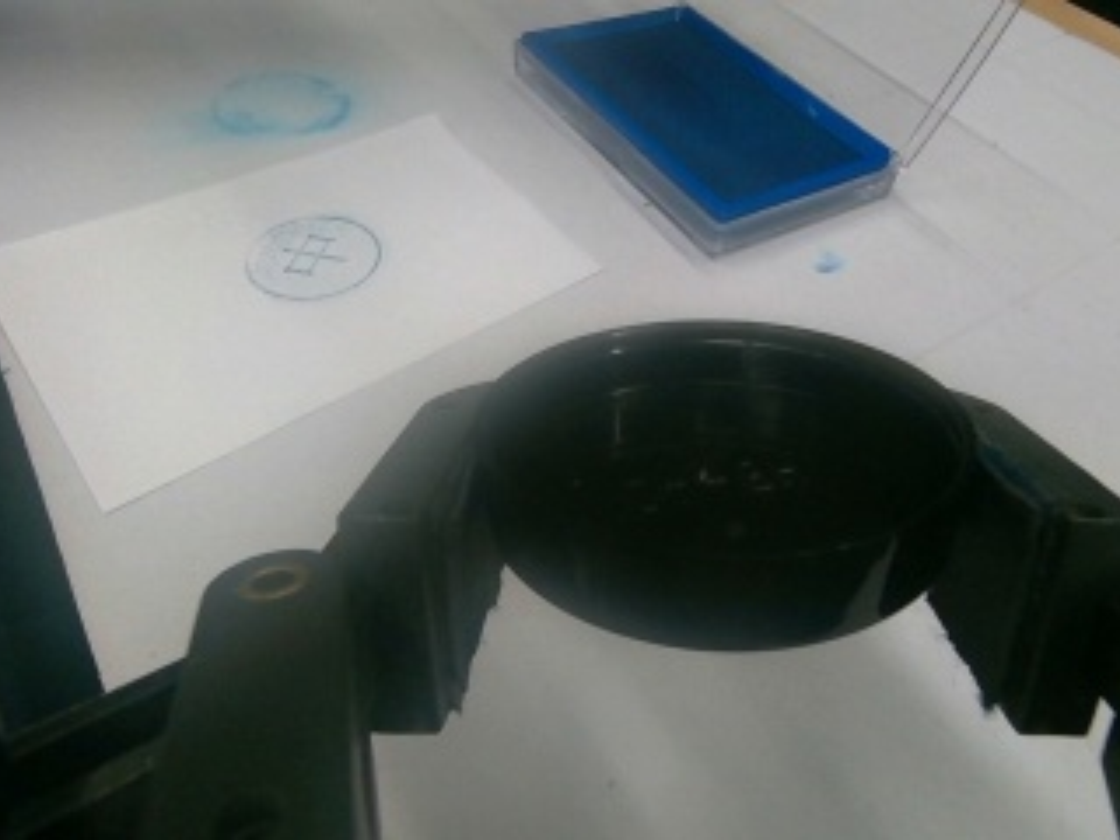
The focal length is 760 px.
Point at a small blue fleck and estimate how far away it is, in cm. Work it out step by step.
Pixel: (271, 103)
Opposite edges: (215, 103), (351, 103)
Span in the image = 351 - 215 = 136 px
Physical span: about 4.8 cm
Depth = focal length * physical span / span in the image = 760 * 4.8 / 136 = 26.8 cm
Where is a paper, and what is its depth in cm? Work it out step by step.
Pixel: (208, 309)
Opposite edges: (38, 387), (484, 168)
Span in the image = sqrt((484 - 38)^2 + (387 - 168)^2) = 497 px
Physical span: about 14.8 cm
Depth = focal length * physical span / span in the image = 760 * 14.8 / 497 = 22.6 cm
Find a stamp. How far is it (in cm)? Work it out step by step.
Pixel: (316, 253)
Opposite edges: (250, 259), (379, 259)
Span in the image = 379 - 250 = 129 px
Physical span: about 3.8 cm
Depth = focal length * physical span / span in the image = 760 * 3.8 / 129 = 22.4 cm
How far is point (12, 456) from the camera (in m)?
0.179
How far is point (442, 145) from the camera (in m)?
0.278
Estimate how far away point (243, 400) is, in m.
0.197
